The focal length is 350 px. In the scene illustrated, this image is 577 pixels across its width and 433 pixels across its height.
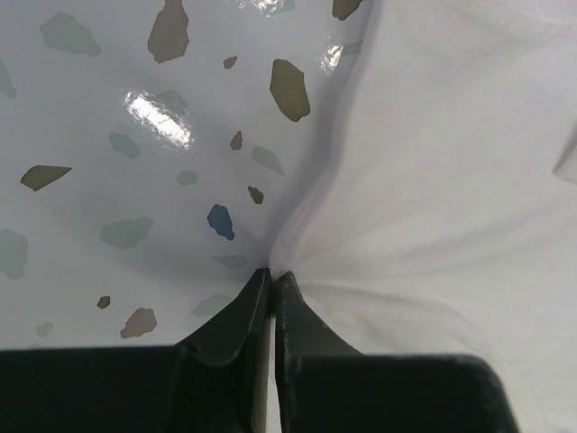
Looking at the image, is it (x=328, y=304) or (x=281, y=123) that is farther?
(x=328, y=304)

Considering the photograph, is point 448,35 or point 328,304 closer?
point 448,35

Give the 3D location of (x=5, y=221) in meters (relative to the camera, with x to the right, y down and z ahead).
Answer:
(-0.109, 0.001, 0.131)

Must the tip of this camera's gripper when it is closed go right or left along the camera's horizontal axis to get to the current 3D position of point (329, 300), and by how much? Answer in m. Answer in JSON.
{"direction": "right", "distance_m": 0.024}

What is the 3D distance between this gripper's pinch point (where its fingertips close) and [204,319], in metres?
0.040

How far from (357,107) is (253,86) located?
3.7cm

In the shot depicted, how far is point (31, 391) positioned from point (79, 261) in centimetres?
12.7

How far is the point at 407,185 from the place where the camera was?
0.452ft

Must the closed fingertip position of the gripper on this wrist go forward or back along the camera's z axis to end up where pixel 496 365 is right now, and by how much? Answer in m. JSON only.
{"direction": "forward", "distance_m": 0.034}

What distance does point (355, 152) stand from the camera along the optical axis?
0.132 meters

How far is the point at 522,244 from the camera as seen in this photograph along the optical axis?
15.5 cm

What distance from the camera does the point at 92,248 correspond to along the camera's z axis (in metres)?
0.139

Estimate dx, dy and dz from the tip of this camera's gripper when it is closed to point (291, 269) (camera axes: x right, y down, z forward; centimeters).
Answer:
(0.7, -0.3, 0.0)

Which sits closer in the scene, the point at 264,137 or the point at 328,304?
the point at 264,137

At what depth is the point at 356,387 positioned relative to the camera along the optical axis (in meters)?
0.031

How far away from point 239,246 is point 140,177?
0.151ft

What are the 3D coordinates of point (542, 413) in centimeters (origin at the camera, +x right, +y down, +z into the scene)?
(14.4, 11.2, 20.1)

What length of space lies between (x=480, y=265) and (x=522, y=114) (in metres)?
0.066

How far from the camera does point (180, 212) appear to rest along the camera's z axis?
136mm

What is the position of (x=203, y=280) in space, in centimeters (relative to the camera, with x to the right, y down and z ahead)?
(-3.9, 2.6, 14.9)

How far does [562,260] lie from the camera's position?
161 mm

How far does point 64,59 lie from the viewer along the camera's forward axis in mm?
112

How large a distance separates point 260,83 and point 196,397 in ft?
0.343

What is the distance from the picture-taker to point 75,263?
14.1 cm

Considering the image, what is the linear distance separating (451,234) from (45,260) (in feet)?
0.545
